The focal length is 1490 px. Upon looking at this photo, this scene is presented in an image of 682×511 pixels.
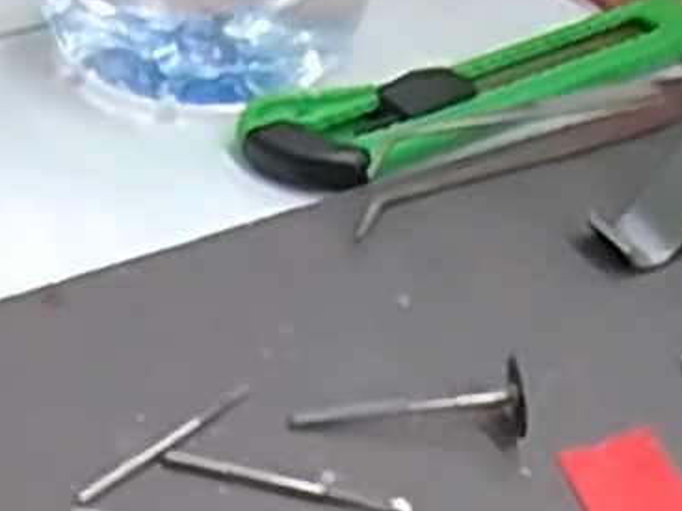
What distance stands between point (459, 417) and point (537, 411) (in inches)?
0.63

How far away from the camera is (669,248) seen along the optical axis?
13.38 inches

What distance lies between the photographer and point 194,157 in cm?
35.9

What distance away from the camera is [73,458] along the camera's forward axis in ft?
0.89

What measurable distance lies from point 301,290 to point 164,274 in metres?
0.03

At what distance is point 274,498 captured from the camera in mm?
274

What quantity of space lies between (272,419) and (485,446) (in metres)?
0.04

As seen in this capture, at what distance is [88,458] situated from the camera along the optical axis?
27.3 centimetres

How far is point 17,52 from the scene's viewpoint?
0.38 meters

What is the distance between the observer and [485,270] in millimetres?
332

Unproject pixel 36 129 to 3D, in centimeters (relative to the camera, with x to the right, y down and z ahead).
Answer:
(-7.6, -3.2, 36.7)

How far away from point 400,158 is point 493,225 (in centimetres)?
2.8

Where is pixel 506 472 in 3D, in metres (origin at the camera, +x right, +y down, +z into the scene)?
(0.030, 0.041, 0.287)

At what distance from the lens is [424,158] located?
1.171 feet

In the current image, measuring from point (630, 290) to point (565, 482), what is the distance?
61 mm

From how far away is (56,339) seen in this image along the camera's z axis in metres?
0.30

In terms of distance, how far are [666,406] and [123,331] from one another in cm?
10.8

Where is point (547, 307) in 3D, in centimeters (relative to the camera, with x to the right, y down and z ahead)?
(4.3, 1.1, 32.6)
